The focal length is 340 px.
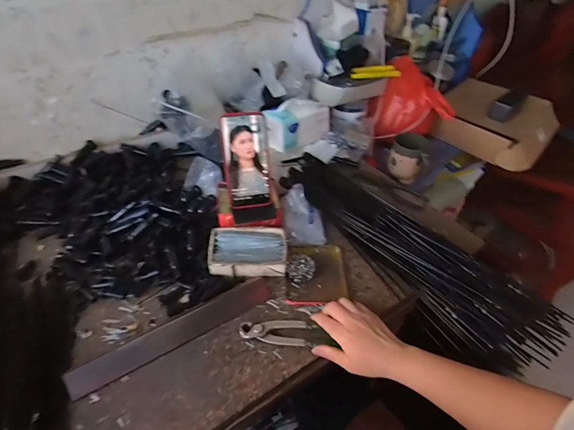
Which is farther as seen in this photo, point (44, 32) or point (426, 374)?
point (44, 32)

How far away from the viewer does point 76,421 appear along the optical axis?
411 millimetres

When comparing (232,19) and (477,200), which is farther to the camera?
(477,200)

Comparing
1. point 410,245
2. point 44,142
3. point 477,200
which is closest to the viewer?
point 410,245

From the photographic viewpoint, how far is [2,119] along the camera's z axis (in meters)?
0.656

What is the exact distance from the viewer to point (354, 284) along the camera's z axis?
579 mm

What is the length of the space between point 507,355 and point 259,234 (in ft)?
1.381

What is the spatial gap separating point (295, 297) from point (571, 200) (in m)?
1.111

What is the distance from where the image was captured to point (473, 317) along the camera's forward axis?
1.698 feet

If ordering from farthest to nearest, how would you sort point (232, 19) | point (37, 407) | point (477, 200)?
point (477, 200), point (232, 19), point (37, 407)

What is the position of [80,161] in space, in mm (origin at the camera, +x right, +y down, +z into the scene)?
(-441, -113, 723)

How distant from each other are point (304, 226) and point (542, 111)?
103.0 centimetres

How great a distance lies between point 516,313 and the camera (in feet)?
1.704

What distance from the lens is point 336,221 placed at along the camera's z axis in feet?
2.196

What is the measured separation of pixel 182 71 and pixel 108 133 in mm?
224

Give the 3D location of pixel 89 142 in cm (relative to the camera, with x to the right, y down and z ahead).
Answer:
(-43.7, -16.0, 74.8)

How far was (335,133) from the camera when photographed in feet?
2.864

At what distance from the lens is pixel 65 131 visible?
2.400 feet

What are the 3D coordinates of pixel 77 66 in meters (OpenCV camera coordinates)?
(-0.422, -0.299, 0.683)

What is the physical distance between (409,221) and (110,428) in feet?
1.838

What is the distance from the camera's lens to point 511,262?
146.2 cm

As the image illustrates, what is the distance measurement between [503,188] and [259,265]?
111.7 centimetres
